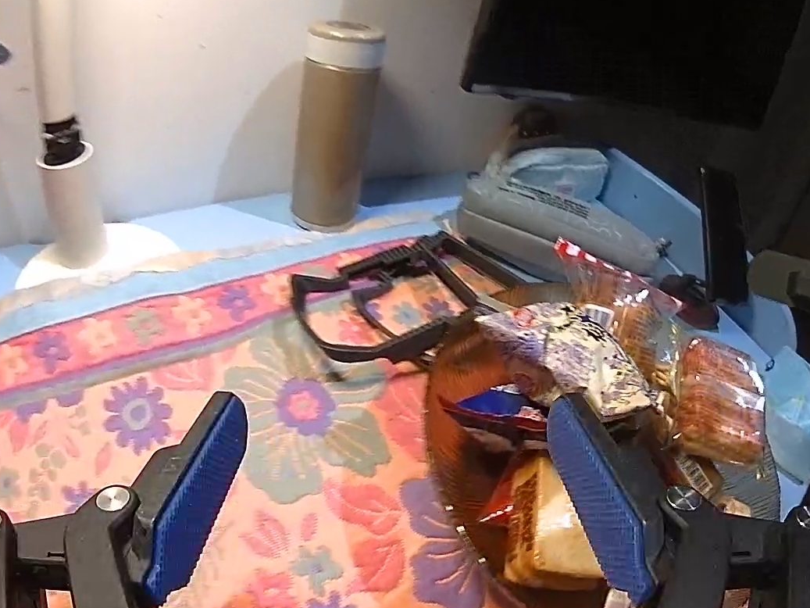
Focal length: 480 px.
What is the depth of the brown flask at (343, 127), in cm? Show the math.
Actual span: about 6.7 cm
Edge pixels: (297, 122), (370, 130)
Span in pixels = sqrt((370 - 297)^2 + (130 - 122)^2) = 73 px
Distance from the camera = focal length * actual span / span in pixels = 480 * 6.7 / 73 = 44.1 cm
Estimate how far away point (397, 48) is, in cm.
47.0
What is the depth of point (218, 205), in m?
0.485
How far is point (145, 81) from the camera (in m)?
0.363
